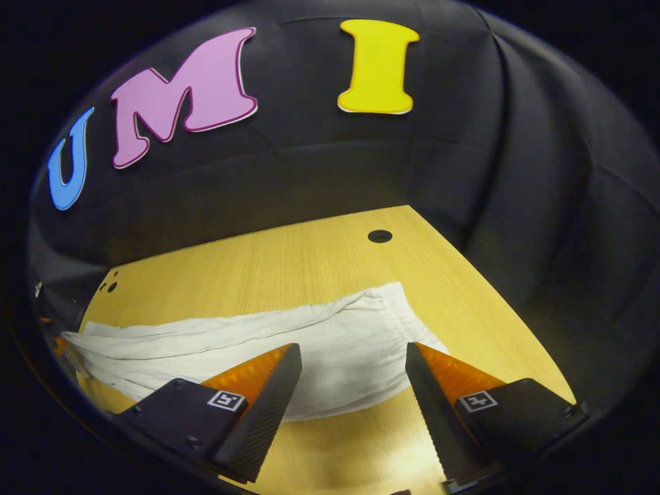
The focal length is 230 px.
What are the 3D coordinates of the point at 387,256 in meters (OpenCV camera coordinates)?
(0.103, 0.017, 0.385)

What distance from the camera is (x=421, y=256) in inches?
14.42

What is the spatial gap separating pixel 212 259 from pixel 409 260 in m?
0.425

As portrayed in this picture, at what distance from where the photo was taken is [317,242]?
0.464 metres

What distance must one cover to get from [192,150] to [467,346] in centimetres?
58.6

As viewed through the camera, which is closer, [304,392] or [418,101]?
[304,392]

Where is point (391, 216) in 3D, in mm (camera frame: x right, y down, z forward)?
(148, -87, 514)

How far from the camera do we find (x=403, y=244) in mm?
408

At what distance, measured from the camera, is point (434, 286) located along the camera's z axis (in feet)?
0.973

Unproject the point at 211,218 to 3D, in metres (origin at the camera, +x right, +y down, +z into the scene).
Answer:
(-0.293, -0.080, 0.482)

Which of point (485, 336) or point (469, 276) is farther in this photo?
point (469, 276)

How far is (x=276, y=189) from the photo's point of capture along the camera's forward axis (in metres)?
0.462

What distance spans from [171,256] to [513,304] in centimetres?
97.5

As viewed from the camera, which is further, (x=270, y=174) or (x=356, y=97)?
(x=270, y=174)

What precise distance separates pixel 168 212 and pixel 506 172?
2.887 ft

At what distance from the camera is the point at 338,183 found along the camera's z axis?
480 mm

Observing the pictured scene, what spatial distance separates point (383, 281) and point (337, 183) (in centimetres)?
27.8

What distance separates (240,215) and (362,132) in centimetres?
34.7

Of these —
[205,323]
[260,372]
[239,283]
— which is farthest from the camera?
[239,283]

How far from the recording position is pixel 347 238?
0.459 m

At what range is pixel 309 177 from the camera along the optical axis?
0.454 meters

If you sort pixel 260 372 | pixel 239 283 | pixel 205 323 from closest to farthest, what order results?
pixel 260 372, pixel 205 323, pixel 239 283

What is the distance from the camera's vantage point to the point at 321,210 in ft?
1.723
